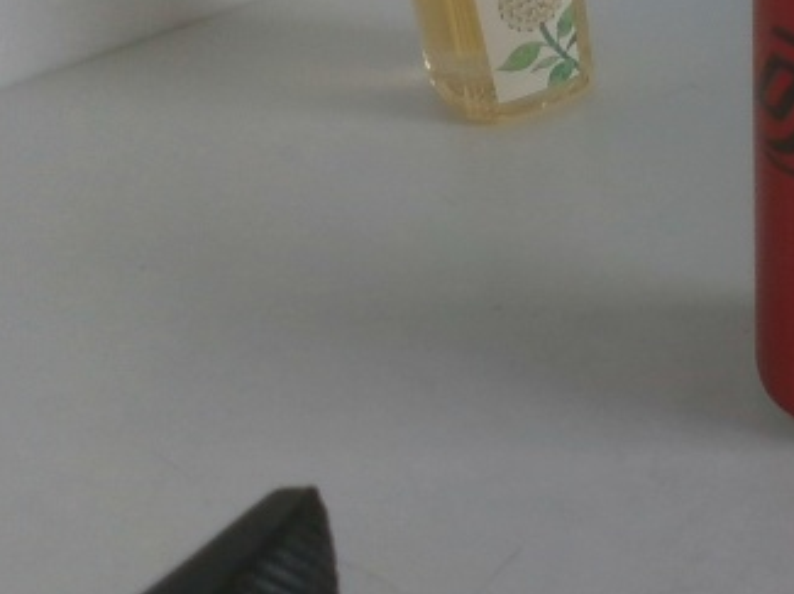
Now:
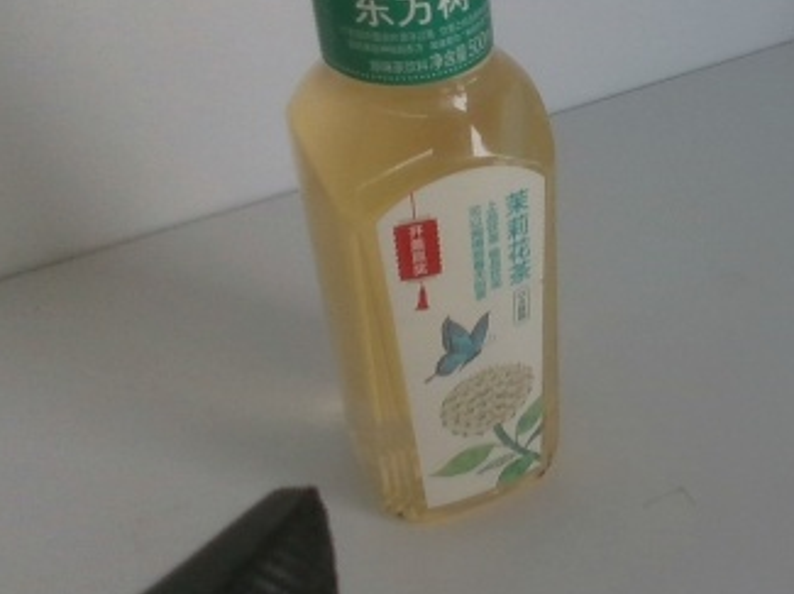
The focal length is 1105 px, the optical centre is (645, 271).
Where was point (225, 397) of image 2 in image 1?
[330, 78]
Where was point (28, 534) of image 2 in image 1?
[199, 160]
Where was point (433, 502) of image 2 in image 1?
[502, 97]
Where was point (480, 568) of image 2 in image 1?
[542, 140]
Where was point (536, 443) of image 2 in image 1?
[573, 50]
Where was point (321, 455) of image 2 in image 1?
[410, 99]
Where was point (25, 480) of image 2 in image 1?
[189, 136]
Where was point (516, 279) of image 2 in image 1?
out of view
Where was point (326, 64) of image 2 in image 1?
out of view
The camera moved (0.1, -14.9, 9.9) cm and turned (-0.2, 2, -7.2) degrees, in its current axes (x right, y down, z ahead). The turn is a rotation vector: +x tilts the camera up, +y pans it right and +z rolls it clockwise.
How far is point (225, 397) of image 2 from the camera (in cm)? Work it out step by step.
Same point in image 1: (330, 78)
Lens distortion: small
Without the rotation = (330, 78) rotated by (0.2, -2, 7.2) degrees = (315, 31)
Shift in y = 31 − 397 = -366 px
Pixels from centre = 31 − 271 = -240 px
Depth = (focal length × move down − pixels from centre × move ahead) ÷ shift = (1105 × (-14.9) − (-240) × 9.9) ÷ (-366) = (-16464.5 − (-2376)) ÷ (-366) = -14088.5 ÷ (-366) = 38.5 cm
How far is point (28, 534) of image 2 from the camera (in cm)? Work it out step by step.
Same point in image 1: (199, 160)
Lens distortion: small
Without the rotation = (199, 160) rotated by (0.2, -2, 7.2) degrees = (171, 96)
Shift in y = 96 − 534 = -438 px
Pixels from centre = 96 − 271 = -175 px
Depth = (focal length × move down − pixels from centre × move ahead) ÷ shift = (1105 × (-14.9) − (-175) × 9.9) ÷ (-438) = (-16464.5 − (-1732.5)) ÷ (-438) = -14732 ÷ (-438) = 33.6 cm
